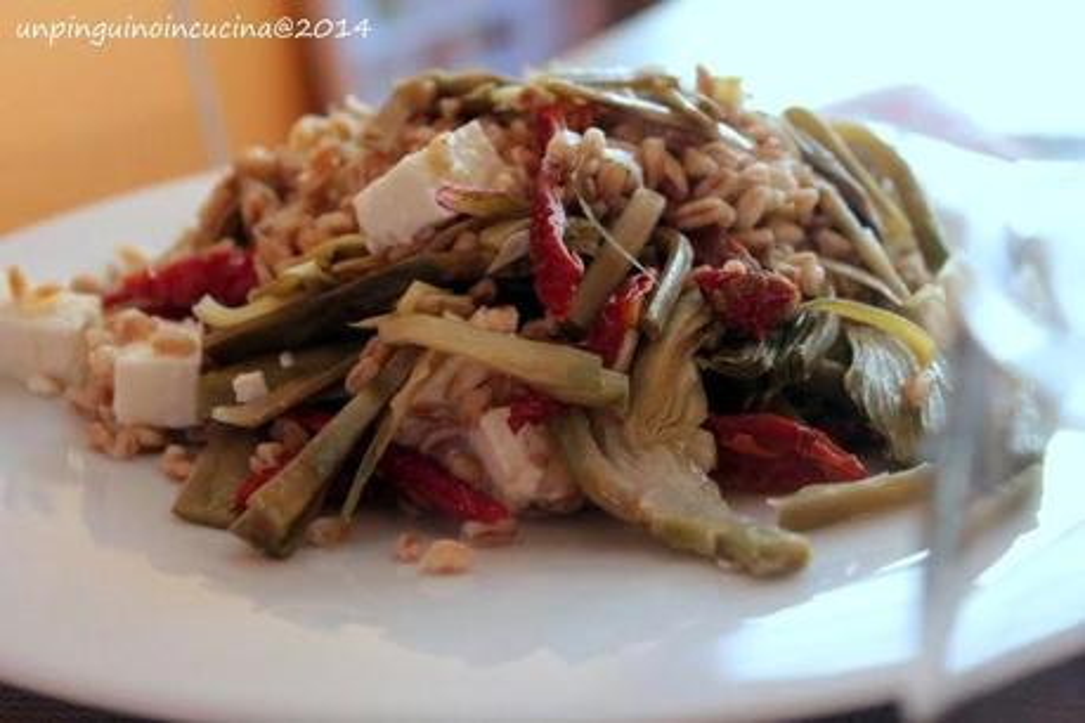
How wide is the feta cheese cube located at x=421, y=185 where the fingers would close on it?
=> 1.3 centimetres.
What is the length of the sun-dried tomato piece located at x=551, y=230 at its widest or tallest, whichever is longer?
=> 3.5 centimetres.
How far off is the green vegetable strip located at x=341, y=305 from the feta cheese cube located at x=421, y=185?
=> 2.6 centimetres.
